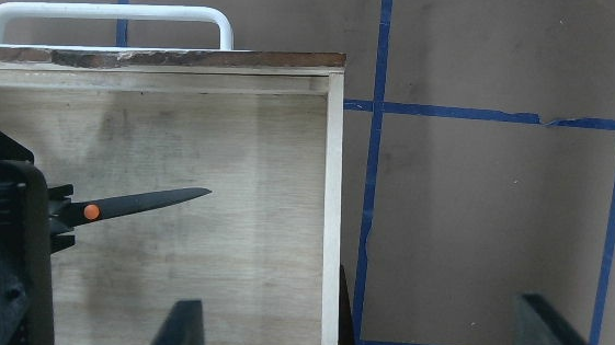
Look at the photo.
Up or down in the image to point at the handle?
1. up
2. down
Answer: 1
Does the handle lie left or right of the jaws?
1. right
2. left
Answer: 2
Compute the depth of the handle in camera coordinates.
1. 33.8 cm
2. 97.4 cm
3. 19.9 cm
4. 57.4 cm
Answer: 1
